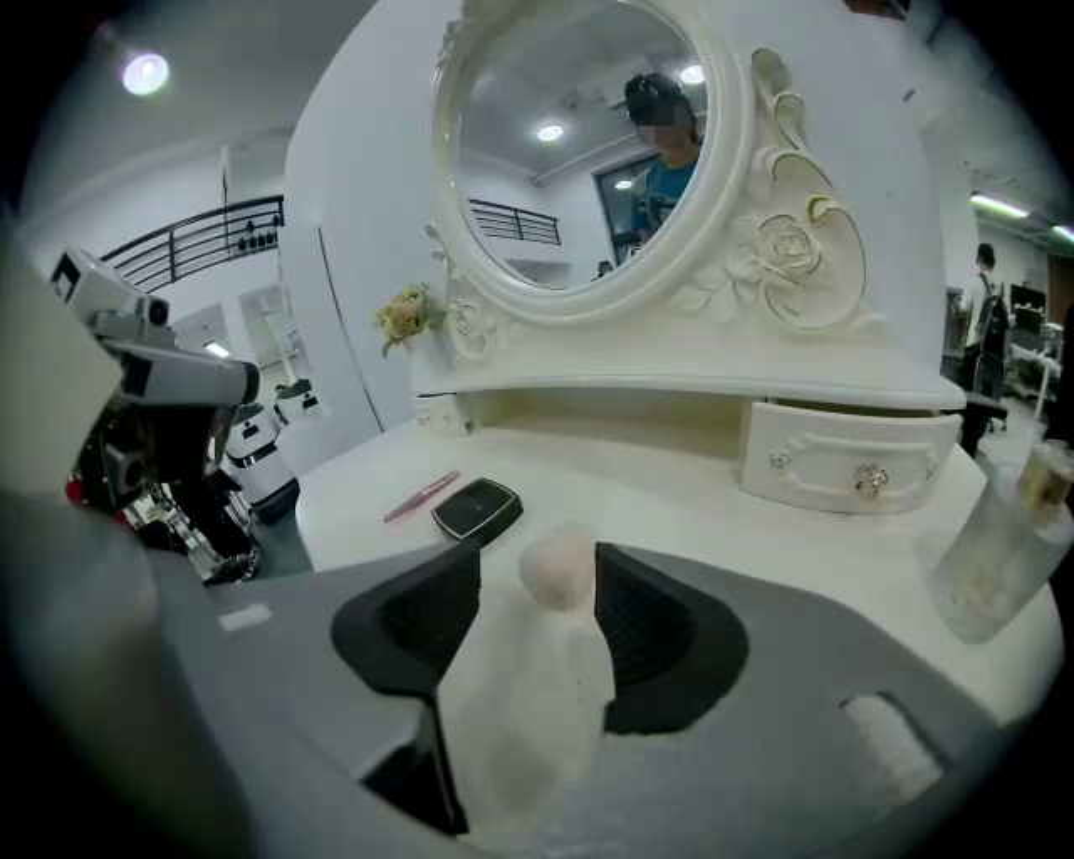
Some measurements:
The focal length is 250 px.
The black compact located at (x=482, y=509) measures 6.4 cm across.
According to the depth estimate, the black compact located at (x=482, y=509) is 20.4 cm from the camera.
